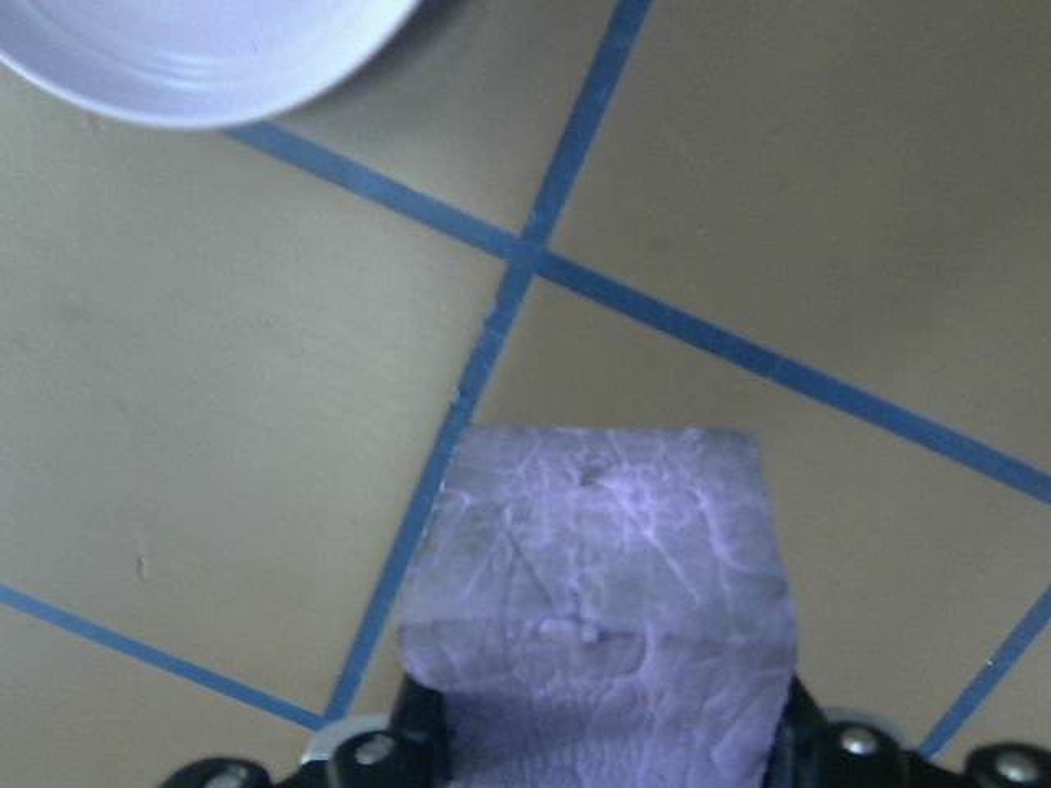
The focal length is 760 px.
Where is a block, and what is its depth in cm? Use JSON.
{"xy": [600, 623], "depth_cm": 11.5}
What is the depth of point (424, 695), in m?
0.121
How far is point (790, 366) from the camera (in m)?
0.274
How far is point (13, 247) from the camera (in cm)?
28.8
